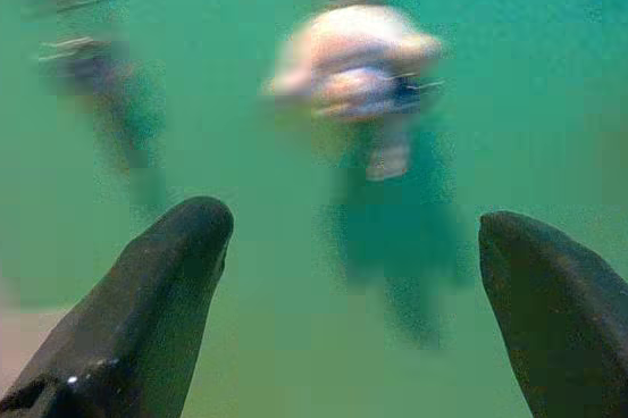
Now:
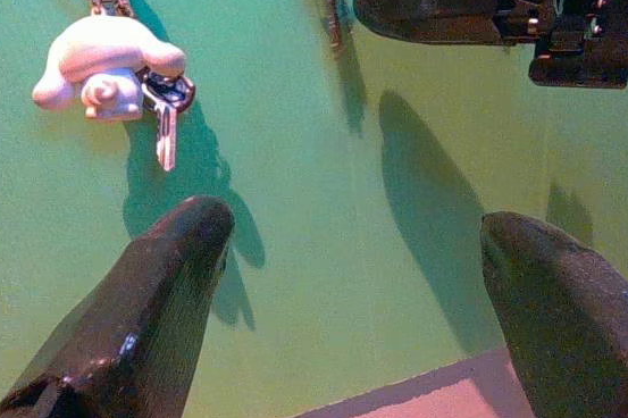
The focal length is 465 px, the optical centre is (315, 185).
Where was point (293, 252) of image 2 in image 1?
hidden
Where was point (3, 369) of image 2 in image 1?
[207, 383]
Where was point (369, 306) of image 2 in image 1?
hidden
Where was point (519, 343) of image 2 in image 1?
on the gripper
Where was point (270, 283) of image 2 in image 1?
[487, 333]
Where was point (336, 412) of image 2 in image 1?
out of view
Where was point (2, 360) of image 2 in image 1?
[208, 374]
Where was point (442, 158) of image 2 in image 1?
out of view
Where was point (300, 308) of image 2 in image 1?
hidden
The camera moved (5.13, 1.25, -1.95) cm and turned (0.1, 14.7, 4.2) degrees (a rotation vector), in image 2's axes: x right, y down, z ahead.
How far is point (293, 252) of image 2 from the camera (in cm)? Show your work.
Match in image 1: hidden, so can't triangulate
Depth by eye ≈ 24.2 cm
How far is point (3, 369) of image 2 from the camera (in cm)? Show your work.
Match in image 1: (207, 383)
Lens distortion: small
Corrected for the turn = (207, 383) rotated by (-0.1, -14.7, -4.2) degrees = (87, 416)
Parallax in x = 87 - 3 = 84 px
Pixels from centre = 87 - 315 = -228 px
Depth = (focal length * move right - pixels from centre * move ahead) / parallax = (465 * 5.13 - (-228) * (-1.95)) / 84 = (2385.45 - 444.6) / 84 = 1940.85 / 84 = 23.1 cm
